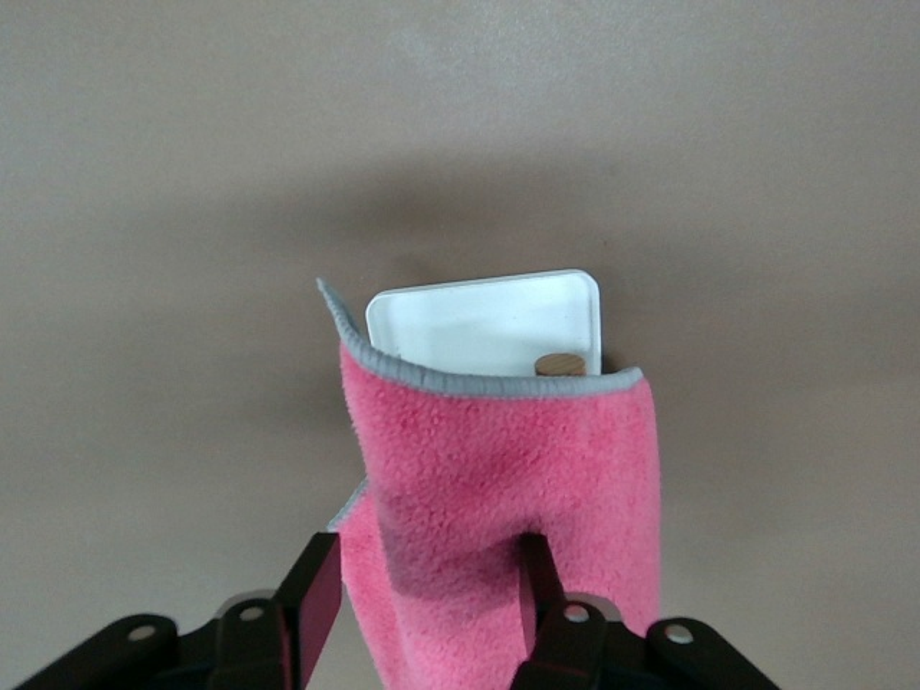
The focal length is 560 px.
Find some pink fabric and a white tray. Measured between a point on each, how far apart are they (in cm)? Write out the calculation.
Pink fabric: pixel (467, 473), depth ≈ 14.2 cm
White tray: pixel (490, 327), depth ≈ 25.6 cm
Gap in the image plane ≈ 4.4 cm
Depth gap = 25.6 - 14.2 = 11.4 cm
Straight-line distance = √(gap in the image plane² + depth gap²) = √(4.4² + 11.4²) = 12.2 cm
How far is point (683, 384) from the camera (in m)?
0.273
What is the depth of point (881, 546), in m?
0.313
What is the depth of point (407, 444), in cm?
13.5
